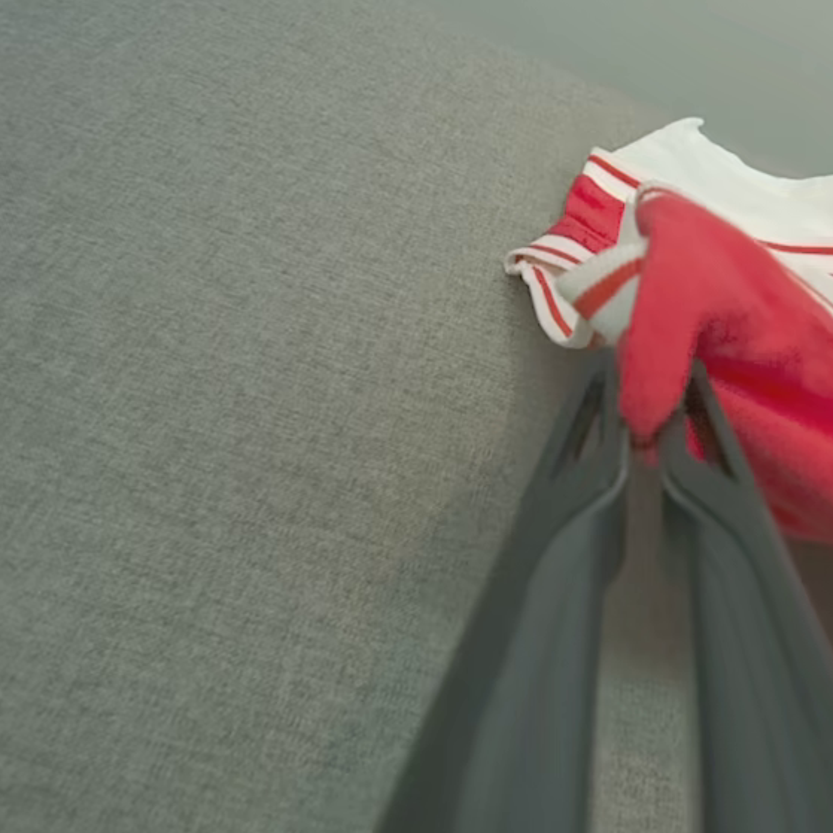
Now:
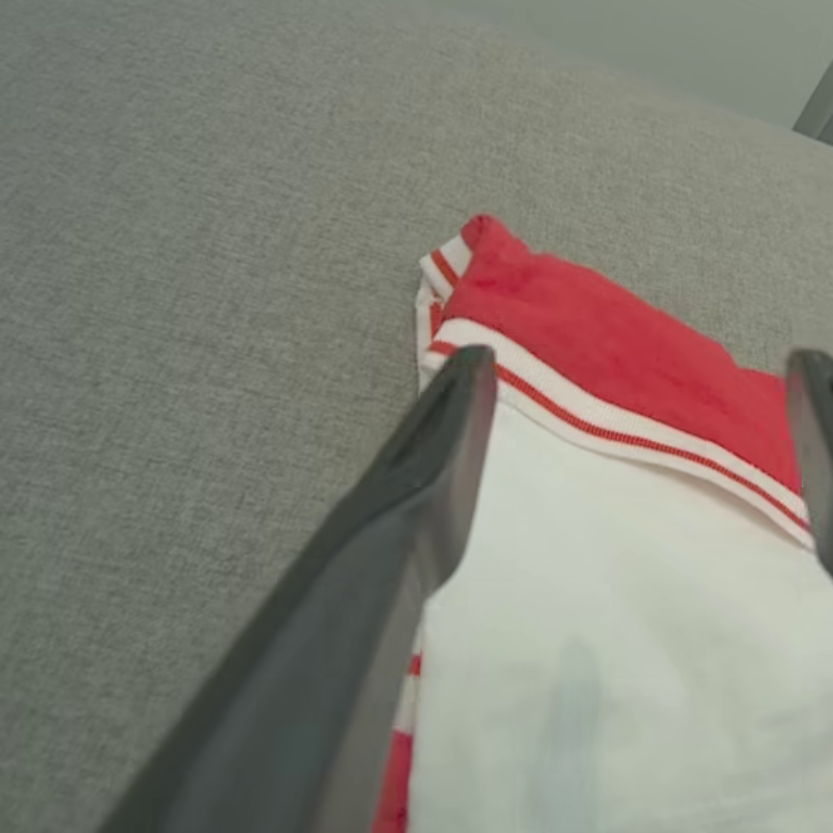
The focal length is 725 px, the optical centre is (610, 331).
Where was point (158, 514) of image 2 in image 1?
[255, 688]
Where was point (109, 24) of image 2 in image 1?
[210, 80]
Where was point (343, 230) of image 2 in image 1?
[448, 337]
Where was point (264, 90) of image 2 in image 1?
[367, 164]
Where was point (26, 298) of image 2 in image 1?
[119, 414]
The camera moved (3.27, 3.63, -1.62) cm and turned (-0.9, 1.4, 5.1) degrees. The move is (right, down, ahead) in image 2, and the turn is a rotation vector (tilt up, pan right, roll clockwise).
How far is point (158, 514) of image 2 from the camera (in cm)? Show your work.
Match in image 1: (255, 688)
Lens distortion: small
With the camera's turn undone = (255, 688) rotated by (0.9, -1.4, -5.1) degrees = (269, 709)
Parallax in y = 709 - 514 = 195 px
Pixels from centre = 709 - 331 = 378 px
Depth = (focal length * move down - pixels from centre * move ahead) / parallax = (725 * 3.63 - 378 * (-1.62)) / 195 = (2631.75 - (-612.36)) / 195 = 3244.11 / 195 = 16.6 cm
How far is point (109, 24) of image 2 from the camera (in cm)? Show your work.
Match in image 1: (210, 80)
Lens distortion: too large to triangulate
Estimated depth ≈ 27.3 cm
